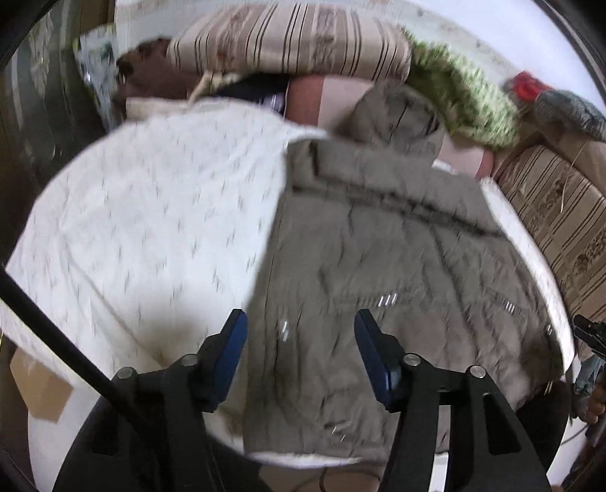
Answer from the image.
Compared with pixel <245, 230>, is pixel <210, 379> farther from the camera?
Answer:
no
Compared with pixel <180, 365>, is pixel <460, 204> farther from the camera?
Answer:
yes
Compared with pixel <436, 279>, is pixel <271, 288> farther from the camera?
Answer:
no
Calculate the distance from pixel <180, 365> to pixel <245, 230>. In mm, please. A rough figure will do.
Answer:
roughly 269 millimetres
In this picture, how far from the camera is pixel <163, 366>? In mm, please. A rough figure will do.
Answer:
roughly 182 millimetres
